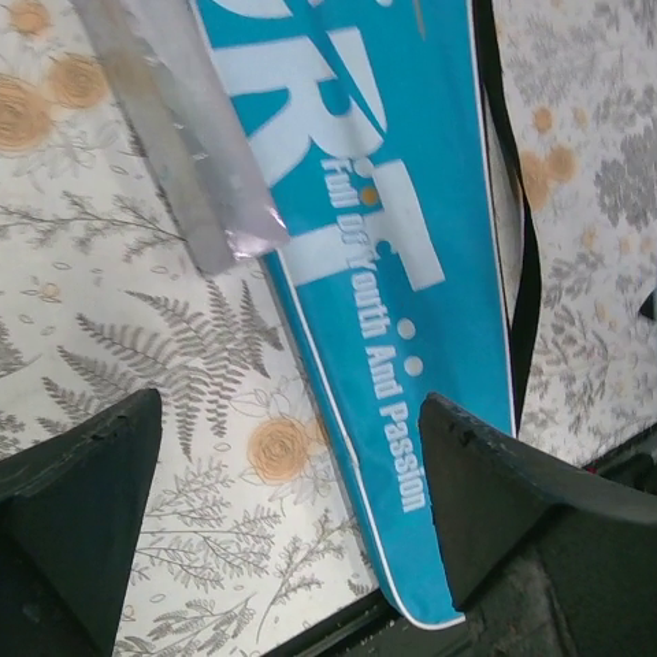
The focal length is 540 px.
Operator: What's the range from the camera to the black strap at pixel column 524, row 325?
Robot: 411 mm
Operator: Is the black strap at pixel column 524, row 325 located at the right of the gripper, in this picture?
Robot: Yes
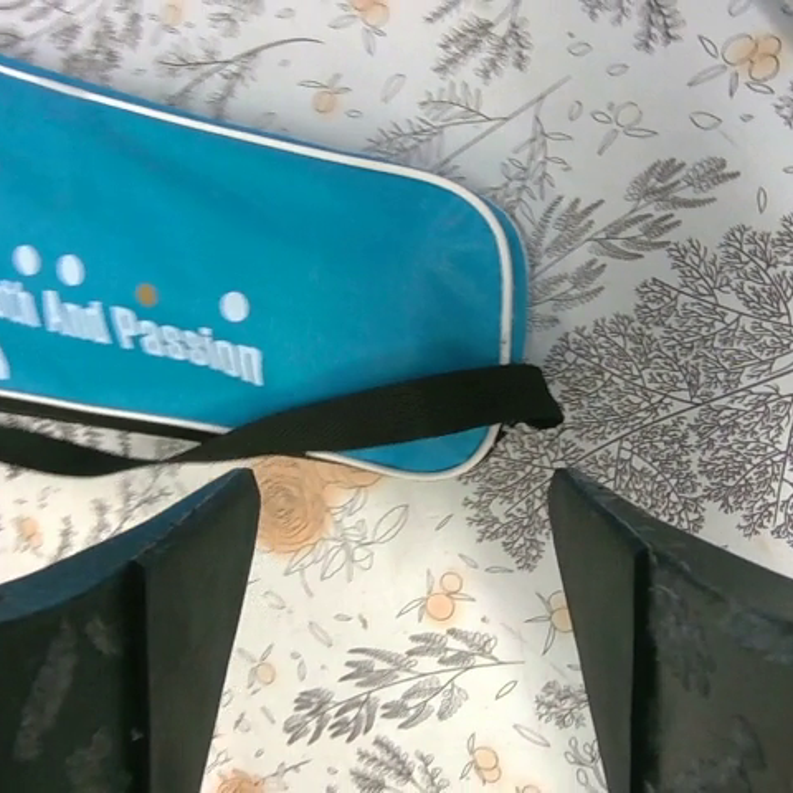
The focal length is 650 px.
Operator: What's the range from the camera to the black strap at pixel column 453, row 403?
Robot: 198 mm
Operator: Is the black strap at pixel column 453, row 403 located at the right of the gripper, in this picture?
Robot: Yes
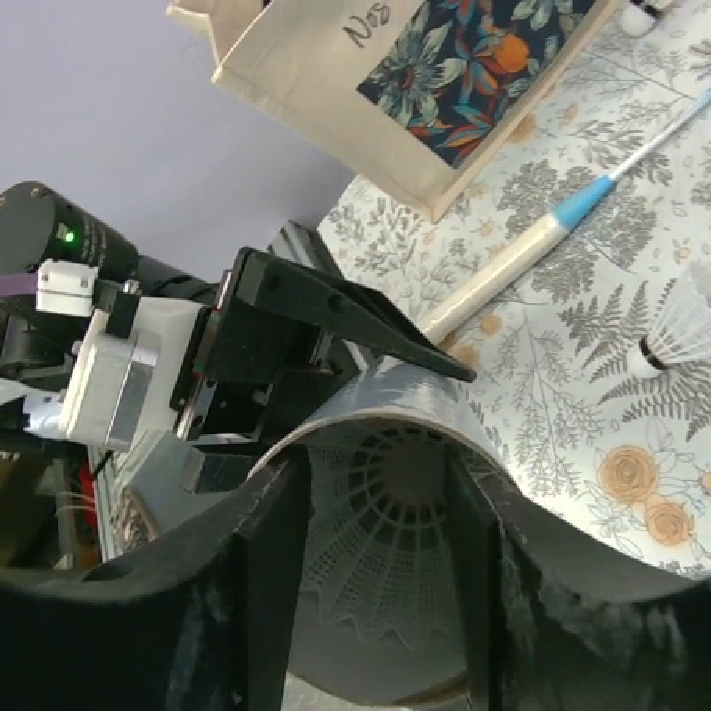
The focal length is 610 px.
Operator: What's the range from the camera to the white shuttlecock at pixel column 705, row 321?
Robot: 359 mm
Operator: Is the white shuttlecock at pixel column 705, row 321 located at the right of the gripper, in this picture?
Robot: Yes
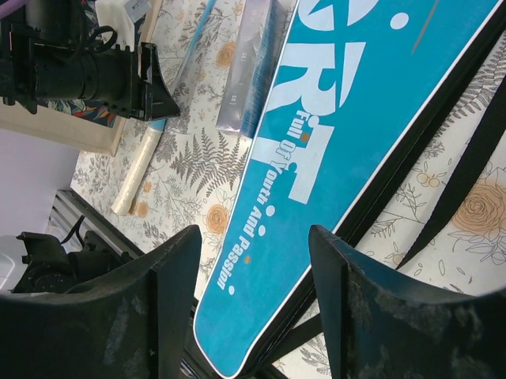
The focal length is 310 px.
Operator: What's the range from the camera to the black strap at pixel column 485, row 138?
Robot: 251 mm
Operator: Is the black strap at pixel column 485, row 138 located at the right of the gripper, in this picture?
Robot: Yes
